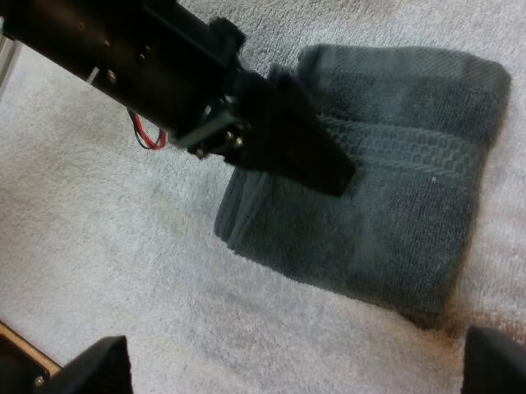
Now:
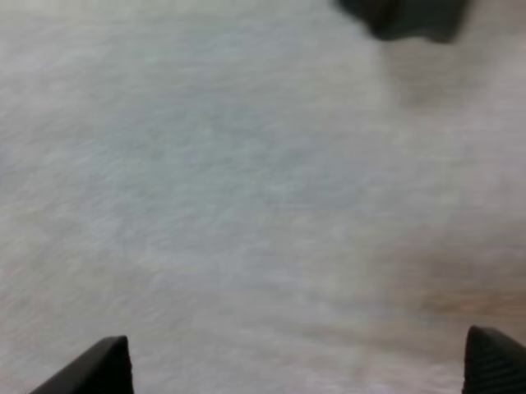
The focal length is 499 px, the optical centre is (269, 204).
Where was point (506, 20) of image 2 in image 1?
out of view
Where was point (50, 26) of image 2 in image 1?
out of view
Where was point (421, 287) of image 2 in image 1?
out of view
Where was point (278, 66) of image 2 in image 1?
out of view
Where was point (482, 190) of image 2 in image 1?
out of view
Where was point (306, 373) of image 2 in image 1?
out of view
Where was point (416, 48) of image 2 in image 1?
out of view
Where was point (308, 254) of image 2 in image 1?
out of view
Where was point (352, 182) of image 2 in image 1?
out of view
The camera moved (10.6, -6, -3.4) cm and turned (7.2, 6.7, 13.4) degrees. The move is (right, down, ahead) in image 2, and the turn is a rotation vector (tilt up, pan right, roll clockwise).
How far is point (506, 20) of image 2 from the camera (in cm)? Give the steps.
Match in image 1: out of view, so can't triangulate
Estimated depth ≈ 29.8 cm
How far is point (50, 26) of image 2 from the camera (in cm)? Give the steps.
Match in image 1: out of view, so can't triangulate
Estimated depth ≈ 44.5 cm
